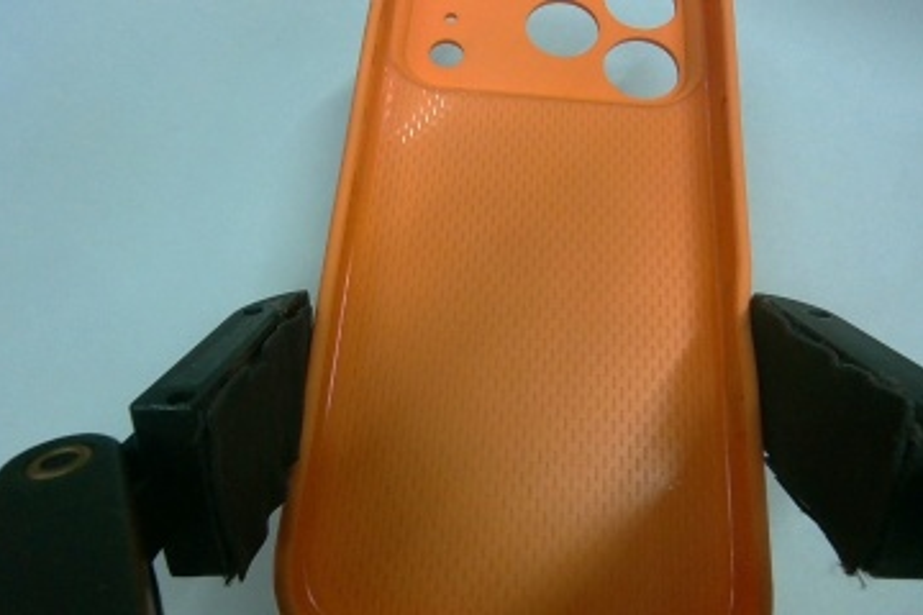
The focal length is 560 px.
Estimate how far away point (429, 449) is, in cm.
8.9
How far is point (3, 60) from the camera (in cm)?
18.5
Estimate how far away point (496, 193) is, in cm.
10.4
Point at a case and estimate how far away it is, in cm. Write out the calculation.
Pixel: (534, 334)
Opposite edges: (319, 307), (747, 307)
Size in the image = 747 − 319 = 428 px
True size ≈ 7.0 cm
Distance from the camera = focal length × true size ÷ size in the image = 560 × 7.0 ÷ 428 = 9.2 cm
